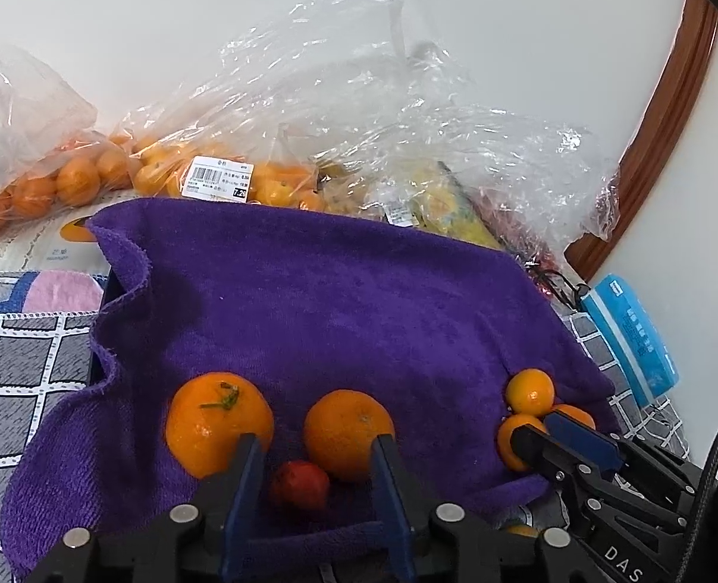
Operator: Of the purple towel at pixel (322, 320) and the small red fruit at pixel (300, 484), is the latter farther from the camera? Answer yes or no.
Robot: No
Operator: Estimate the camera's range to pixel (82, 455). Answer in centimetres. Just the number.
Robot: 8.4
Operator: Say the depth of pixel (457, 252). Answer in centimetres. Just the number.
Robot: 31.0
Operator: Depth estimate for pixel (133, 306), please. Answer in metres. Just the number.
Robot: 0.132
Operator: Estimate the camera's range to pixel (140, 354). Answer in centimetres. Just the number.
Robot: 14.1
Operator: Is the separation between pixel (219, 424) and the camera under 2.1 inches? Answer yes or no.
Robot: No
